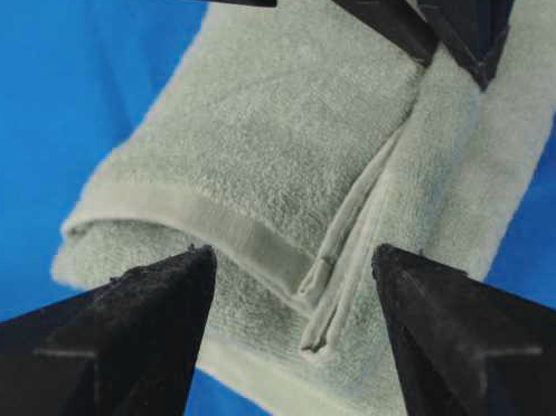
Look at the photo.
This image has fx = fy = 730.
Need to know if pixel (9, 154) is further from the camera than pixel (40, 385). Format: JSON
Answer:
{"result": true}
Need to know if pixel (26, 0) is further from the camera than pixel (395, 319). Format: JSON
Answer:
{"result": true}
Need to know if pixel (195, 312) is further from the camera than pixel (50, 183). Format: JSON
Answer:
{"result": false}
